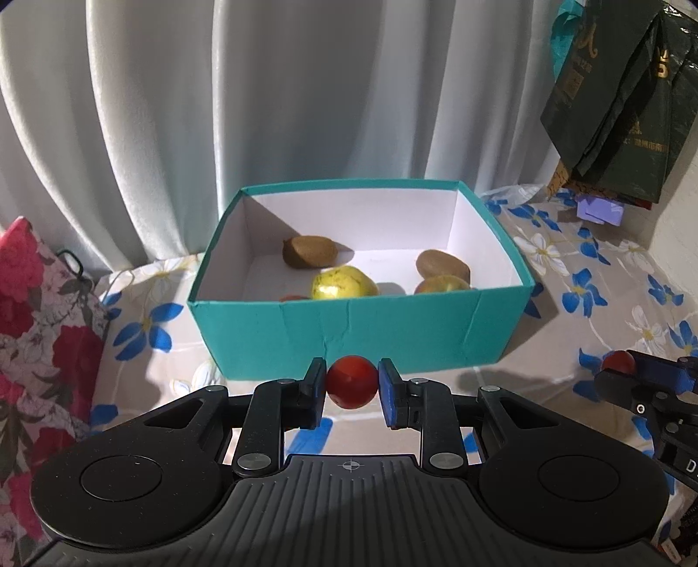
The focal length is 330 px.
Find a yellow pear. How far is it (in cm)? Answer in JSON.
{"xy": [343, 284], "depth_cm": 31.9}
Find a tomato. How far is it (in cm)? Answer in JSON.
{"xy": [351, 382], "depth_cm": 13.5}
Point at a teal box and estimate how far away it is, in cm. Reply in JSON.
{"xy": [349, 332], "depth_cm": 25.6}
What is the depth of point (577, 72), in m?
0.311
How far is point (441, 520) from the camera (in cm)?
4.4
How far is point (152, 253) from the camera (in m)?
0.438
